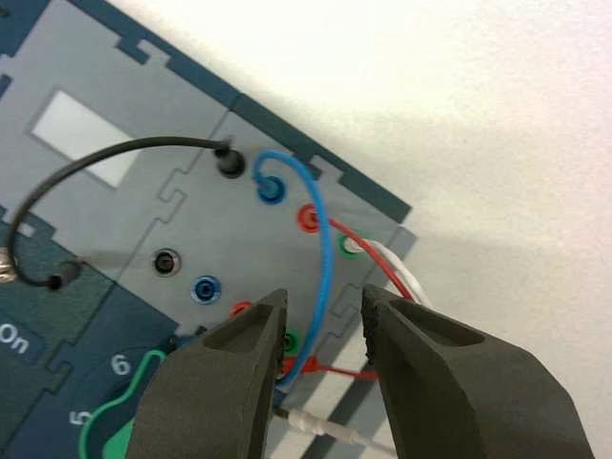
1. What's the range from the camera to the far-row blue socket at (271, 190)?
19.0 cm
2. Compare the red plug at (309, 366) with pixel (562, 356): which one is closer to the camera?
the red plug at (309, 366)
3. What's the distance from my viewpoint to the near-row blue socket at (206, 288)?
19.4 cm
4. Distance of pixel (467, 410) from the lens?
7.1 cm
